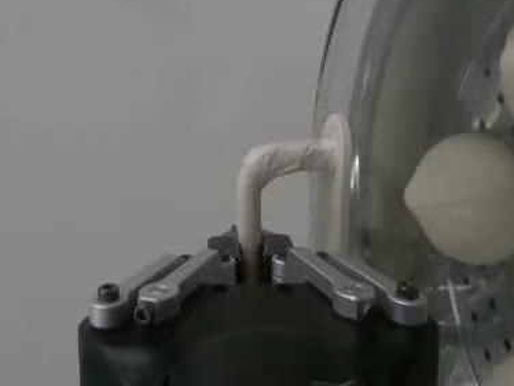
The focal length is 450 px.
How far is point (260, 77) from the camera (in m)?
0.499
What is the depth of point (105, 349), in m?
0.142
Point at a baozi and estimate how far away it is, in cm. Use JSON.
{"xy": [472, 197], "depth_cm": 25.3}
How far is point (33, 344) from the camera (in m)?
0.498
